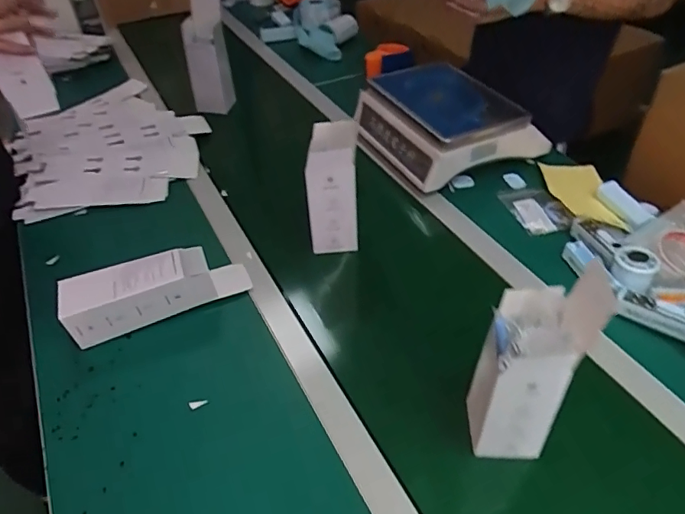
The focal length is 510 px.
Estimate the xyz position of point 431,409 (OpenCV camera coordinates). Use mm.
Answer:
(115, 196, 654)

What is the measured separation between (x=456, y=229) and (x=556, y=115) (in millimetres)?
409

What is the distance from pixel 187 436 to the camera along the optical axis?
606mm

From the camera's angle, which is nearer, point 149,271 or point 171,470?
point 171,470

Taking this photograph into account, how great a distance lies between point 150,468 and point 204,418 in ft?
0.256

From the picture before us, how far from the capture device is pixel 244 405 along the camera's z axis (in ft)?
2.073

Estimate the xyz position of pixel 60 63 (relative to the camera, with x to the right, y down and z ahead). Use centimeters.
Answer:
(-73.8, -50.5, 132.9)

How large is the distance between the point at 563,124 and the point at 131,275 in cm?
94.7

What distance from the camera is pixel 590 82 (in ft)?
3.431

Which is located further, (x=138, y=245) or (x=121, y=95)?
(x=121, y=95)

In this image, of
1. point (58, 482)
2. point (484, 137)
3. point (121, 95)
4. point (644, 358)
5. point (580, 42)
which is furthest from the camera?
point (121, 95)

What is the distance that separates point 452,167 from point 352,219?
216 millimetres

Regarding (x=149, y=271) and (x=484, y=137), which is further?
(x=484, y=137)

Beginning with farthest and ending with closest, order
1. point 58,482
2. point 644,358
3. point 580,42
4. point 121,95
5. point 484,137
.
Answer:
point 121,95
point 580,42
point 484,137
point 644,358
point 58,482

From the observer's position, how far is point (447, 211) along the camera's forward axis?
91.8 centimetres

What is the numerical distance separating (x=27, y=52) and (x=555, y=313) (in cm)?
76.3

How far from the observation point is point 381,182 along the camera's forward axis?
2.876 ft

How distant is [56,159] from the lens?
3.161 feet

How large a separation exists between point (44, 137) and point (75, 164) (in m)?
0.147

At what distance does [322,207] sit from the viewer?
0.759m

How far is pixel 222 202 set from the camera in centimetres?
95.6

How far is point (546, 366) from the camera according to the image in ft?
1.475

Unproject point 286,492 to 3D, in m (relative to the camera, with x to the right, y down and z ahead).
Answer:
(-0.070, 0.294, 0.635)
